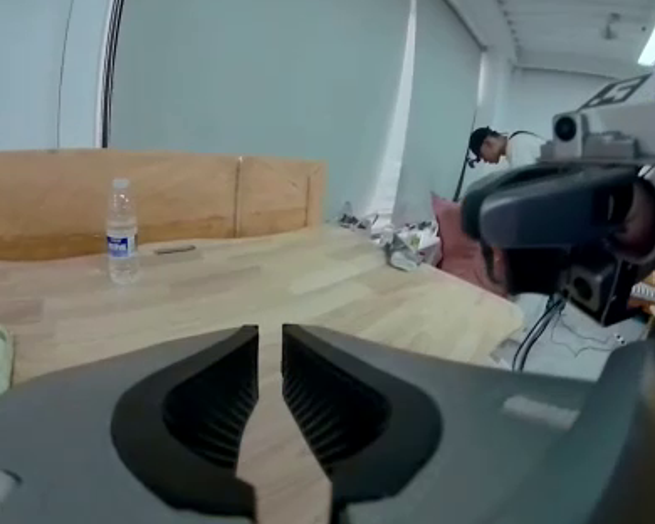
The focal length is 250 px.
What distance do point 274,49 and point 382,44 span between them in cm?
86.0

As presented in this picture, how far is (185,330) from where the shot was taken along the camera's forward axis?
409mm

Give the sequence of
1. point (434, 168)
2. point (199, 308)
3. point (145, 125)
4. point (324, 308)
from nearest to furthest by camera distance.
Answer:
1. point (199, 308)
2. point (324, 308)
3. point (145, 125)
4. point (434, 168)

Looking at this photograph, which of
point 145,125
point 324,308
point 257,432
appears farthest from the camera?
point 145,125

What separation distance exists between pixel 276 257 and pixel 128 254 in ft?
1.33

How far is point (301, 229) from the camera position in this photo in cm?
101.5

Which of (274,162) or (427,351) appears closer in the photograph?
(427,351)

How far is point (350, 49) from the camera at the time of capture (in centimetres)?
111.3

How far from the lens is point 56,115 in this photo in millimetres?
340

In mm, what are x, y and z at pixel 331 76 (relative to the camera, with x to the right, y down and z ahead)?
(59, -966, 1116)

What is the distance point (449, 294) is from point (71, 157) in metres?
1.09

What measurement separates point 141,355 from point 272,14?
1285 mm

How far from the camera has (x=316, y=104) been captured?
3.718 ft

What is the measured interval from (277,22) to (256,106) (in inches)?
16.24

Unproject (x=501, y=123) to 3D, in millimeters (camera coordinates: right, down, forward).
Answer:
(2545, -1779, 2987)

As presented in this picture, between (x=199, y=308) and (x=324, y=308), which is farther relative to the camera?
(x=324, y=308)

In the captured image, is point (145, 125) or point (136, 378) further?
point (145, 125)

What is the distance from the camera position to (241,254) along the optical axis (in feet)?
2.34

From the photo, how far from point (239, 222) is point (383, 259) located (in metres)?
0.52

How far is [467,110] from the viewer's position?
257.4 cm

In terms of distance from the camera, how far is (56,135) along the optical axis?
0.36 meters

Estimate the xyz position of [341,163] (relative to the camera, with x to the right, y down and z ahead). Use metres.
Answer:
(0.099, -0.585, 1.458)

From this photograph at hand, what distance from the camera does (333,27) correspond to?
0.98 meters
